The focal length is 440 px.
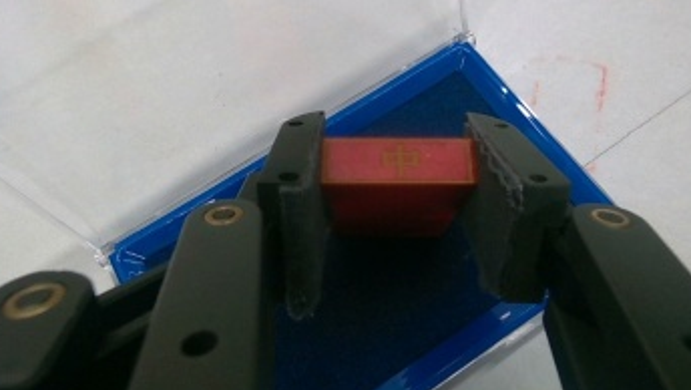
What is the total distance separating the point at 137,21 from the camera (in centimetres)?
18.5

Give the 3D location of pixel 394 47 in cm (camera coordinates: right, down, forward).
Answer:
(1.9, -5.7, 16.7)

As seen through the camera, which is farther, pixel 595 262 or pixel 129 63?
pixel 129 63

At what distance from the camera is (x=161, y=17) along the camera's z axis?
18.4 cm

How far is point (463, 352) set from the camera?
0.11 m

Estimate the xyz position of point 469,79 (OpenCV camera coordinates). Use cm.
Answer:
(4.1, -3.8, 14.1)

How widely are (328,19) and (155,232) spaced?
0.10 metres

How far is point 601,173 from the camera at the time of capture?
14.0 cm

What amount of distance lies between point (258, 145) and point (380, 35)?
0.06 m

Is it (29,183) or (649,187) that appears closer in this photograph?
(649,187)

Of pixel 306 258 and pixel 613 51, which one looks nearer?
pixel 306 258

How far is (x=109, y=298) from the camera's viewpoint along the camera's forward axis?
0.07 meters

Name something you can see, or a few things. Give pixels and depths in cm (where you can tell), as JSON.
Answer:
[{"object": "clear lid", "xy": [199, 61]}, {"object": "blue box", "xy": [410, 302], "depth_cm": 12.0}, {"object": "red block", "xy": [396, 177], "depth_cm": 8.6}]

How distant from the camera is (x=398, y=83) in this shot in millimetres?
140

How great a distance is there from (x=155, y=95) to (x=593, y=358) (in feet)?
0.55

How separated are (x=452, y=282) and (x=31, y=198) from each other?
0.15m

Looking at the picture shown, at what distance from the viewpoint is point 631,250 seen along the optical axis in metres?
0.06

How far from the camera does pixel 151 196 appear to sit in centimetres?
15.8
